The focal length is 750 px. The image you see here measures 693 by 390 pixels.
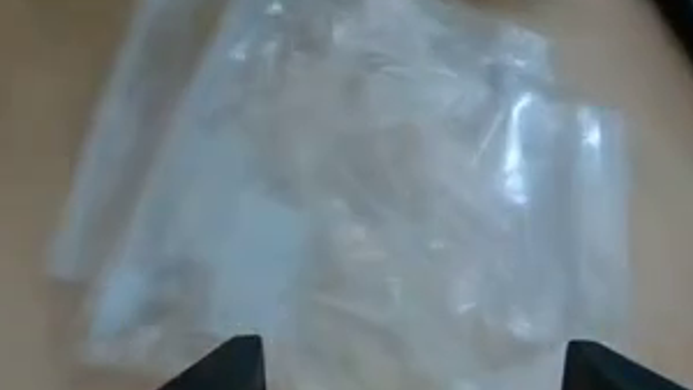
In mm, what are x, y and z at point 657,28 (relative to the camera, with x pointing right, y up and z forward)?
(149, 79, 368)

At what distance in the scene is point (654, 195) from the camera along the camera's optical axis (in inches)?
11.45

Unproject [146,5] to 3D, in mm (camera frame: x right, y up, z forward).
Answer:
(-61, 57, 231)

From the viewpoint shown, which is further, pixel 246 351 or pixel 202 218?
pixel 202 218

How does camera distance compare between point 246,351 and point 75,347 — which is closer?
point 246,351

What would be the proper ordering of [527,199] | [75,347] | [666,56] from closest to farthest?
1. [75,347]
2. [527,199]
3. [666,56]

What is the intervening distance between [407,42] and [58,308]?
0.532 feet

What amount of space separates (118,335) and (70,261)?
0.021 m

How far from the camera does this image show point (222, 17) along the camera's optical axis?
243 millimetres

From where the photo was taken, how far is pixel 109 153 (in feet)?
0.640

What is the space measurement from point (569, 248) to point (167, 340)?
0.141m

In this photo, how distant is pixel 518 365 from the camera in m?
0.213

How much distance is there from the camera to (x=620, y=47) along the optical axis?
1.125 feet

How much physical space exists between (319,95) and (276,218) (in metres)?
0.053

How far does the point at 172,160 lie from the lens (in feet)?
0.665

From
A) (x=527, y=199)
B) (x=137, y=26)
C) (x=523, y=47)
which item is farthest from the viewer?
(x=523, y=47)

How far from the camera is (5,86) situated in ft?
0.635

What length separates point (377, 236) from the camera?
21.8cm

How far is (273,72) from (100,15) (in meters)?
0.054

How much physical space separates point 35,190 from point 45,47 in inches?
1.87

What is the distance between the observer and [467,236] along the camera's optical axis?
23.4 cm

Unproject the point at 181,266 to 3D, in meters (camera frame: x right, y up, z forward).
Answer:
(-0.041, -0.018, 0.185)

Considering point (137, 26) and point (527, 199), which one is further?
point (527, 199)
